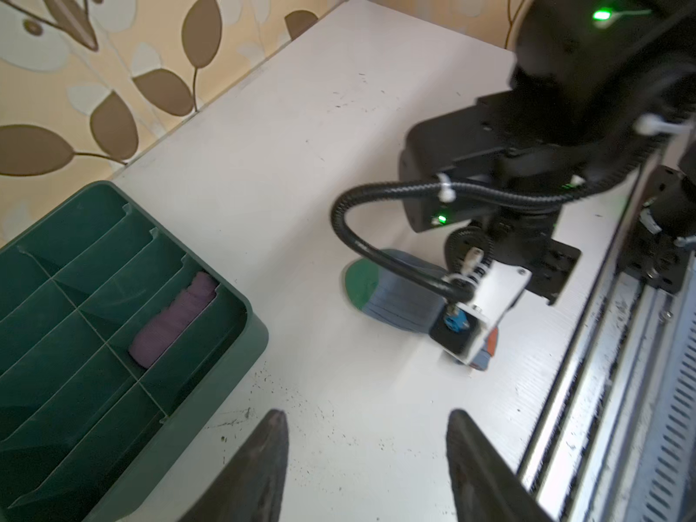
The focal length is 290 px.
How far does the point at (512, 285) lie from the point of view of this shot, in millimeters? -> 234 millimeters
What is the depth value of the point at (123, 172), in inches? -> 20.8 inches
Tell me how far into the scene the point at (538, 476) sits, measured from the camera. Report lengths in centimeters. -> 28.2 centimeters
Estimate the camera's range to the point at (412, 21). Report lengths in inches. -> 25.4 inches
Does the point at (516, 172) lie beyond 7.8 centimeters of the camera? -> yes
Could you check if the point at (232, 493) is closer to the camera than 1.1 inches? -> no
